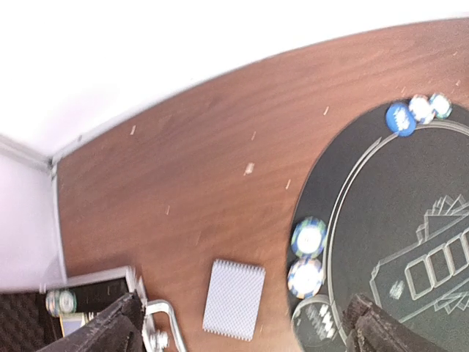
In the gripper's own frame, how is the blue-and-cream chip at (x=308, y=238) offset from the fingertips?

Right 7.7 centimeters, down 8.7 centimeters and forward 16.3 centimeters.

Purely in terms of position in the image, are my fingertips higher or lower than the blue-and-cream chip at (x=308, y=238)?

Lower.

